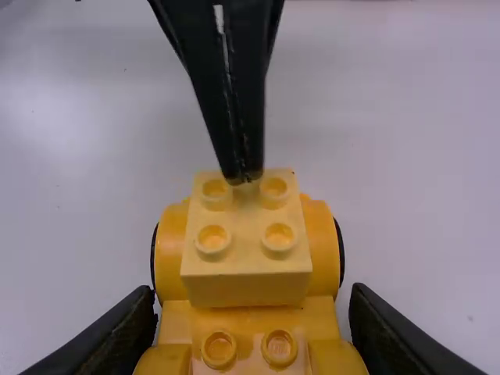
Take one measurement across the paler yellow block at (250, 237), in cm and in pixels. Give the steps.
Real span ≈ 3.3 cm
Edges: (185, 239), (307, 237)
Span in the image = √((307 - 185)² + (239 - 237)²) = 122 px
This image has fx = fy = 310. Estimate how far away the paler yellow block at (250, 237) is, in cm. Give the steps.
Distance from the camera = focal length × real span / span in the image = 310 × 3.3 / 122 = 8.4 cm
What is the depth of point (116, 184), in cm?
15.0
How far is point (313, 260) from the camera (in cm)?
9.3
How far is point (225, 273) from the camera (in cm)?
7.7
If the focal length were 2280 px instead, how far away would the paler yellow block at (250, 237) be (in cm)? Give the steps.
Distance from the camera = focal length × real span / span in the image = 2280 × 3.3 / 122 = 61.7 cm
